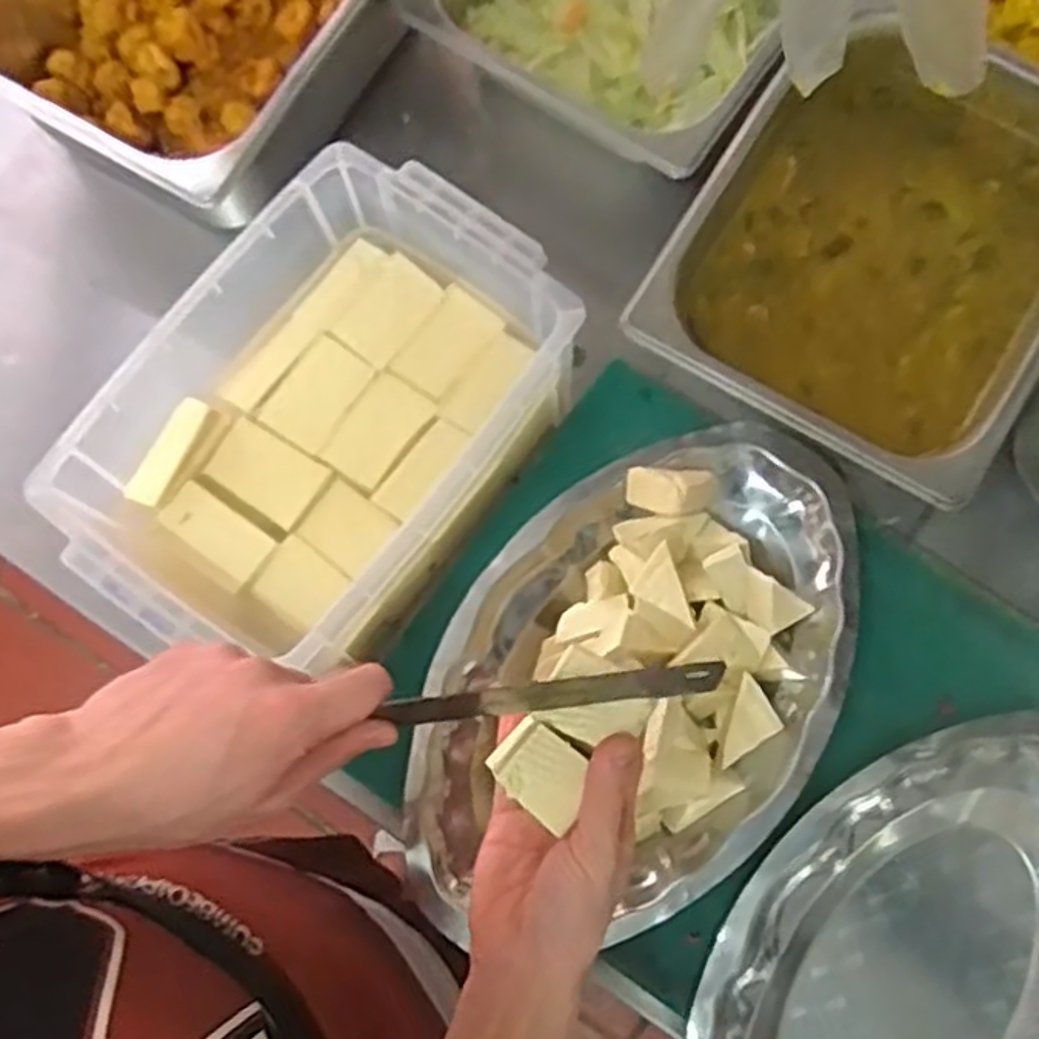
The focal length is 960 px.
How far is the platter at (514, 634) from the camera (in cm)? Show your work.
Edges: (758, 422), (463, 939)
Physical size ≈ 38.8 cm
Apparent size = √((758 − 463)² + (939 − 422)²) = 595 px
Distance = focal length × physical size ÷ apparent size = 960 × 38.8 ÷ 595 = 62.6 cm
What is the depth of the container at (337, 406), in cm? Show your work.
Edges: (485, 209), (144, 630)
Physical size ≈ 36.0 cm
Apparent size = √((485 − 144)² + (630 − 209)²) = 542 px
Distance = focal length × physical size ÷ apparent size = 960 × 36.0 ÷ 542 = 63.8 cm
